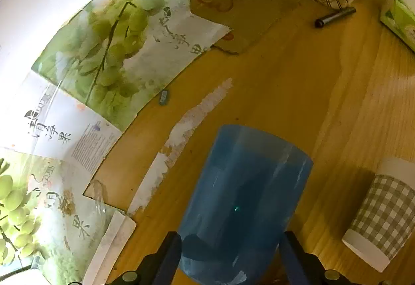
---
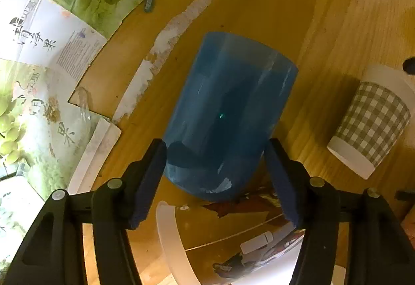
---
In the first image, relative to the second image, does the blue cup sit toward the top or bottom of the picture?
Bottom.
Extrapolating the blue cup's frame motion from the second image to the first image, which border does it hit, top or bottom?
Bottom.
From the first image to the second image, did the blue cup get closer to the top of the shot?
Yes.
